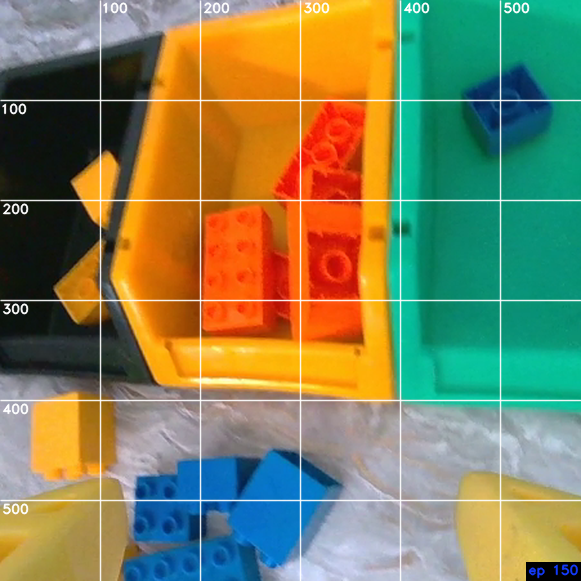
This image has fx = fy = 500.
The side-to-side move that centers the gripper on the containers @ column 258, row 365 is 1.3cm left.
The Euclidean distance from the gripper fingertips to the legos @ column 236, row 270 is 16.9cm.
